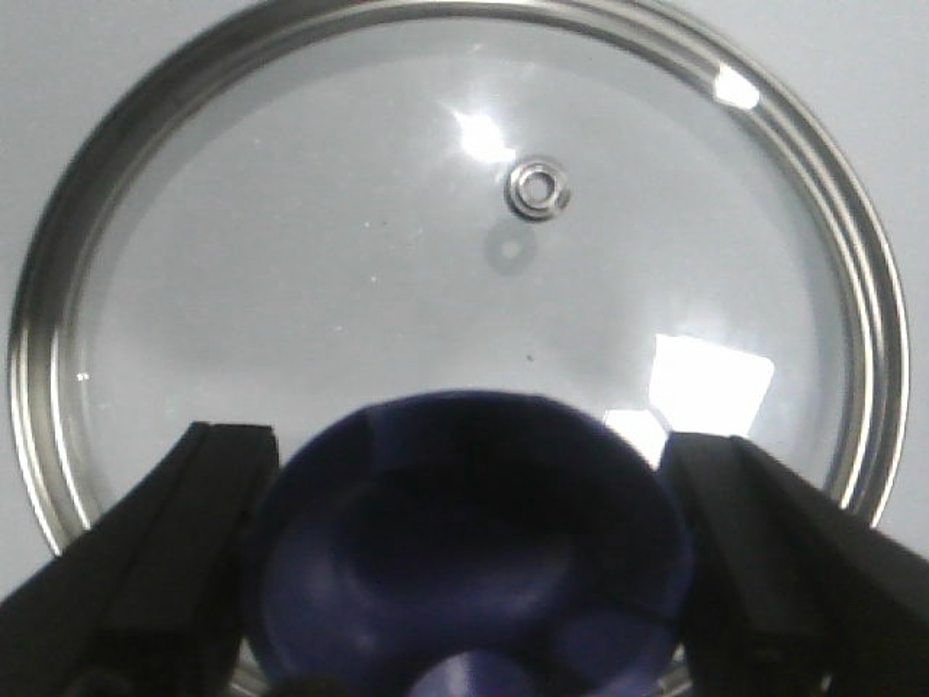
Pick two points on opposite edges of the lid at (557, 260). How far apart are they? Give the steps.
Physical size ≈ 16.6 cm
Opposite edges: (23, 278), (888, 249)
Apparent size = √((888 − 23)² + (278 − 249)²) = 865 px
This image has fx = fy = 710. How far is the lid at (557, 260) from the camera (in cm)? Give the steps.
Depth = focal length × physical size ÷ apparent size = 710 × 16.6 ÷ 865 = 13.6 cm
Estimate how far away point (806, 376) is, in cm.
15.0
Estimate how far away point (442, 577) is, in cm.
10.3
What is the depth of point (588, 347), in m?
0.148
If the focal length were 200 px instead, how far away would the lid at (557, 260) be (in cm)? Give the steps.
Depth = focal length × physical size ÷ apparent size = 200 × 16.6 ÷ 865 = 3.8 cm
